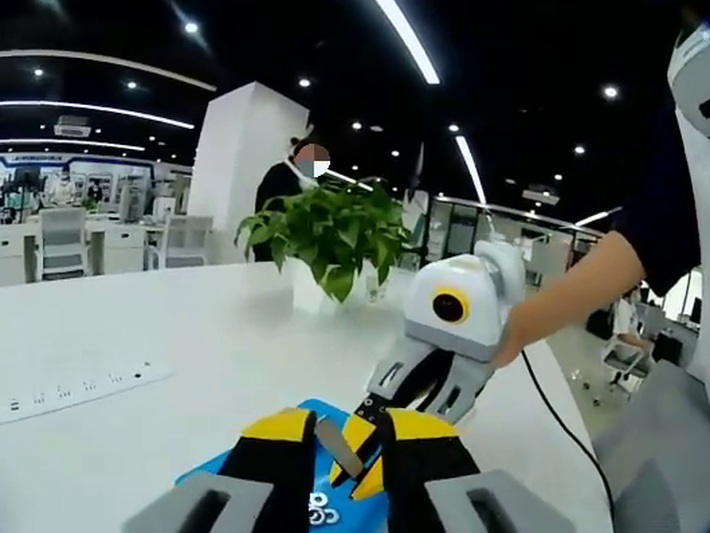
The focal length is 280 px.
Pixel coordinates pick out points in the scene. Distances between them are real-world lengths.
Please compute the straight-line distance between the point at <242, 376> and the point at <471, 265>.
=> Roughly 324 mm.
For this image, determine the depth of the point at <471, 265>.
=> Roughly 187 mm.
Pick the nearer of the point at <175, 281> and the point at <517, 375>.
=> The point at <517, 375>.
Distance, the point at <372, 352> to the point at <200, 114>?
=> Roughly 4968 mm.
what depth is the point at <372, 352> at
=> Roughly 506 mm.
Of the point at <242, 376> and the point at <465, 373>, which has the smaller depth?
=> The point at <465, 373>.
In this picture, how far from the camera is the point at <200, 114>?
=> Roughly 3746 mm.
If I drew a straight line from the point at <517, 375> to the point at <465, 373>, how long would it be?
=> Roughly 399 mm.
